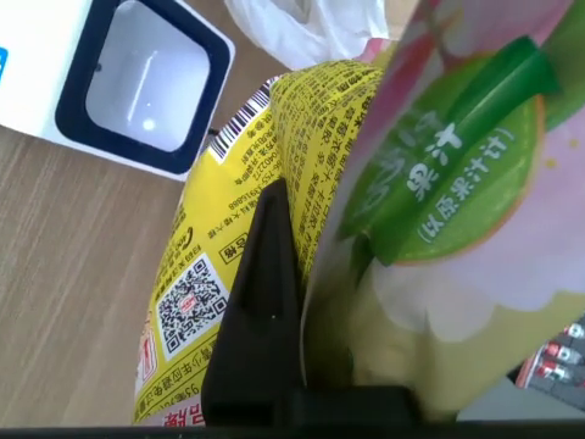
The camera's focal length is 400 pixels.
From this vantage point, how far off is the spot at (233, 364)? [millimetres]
72 millimeters

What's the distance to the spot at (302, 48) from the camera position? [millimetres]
327 millimeters

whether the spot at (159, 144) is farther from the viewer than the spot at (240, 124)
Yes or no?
yes

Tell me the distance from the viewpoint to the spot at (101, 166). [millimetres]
268 millimeters

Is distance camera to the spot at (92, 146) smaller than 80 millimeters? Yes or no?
no

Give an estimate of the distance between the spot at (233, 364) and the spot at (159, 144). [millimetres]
212 millimeters

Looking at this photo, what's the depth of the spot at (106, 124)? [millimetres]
228 millimeters

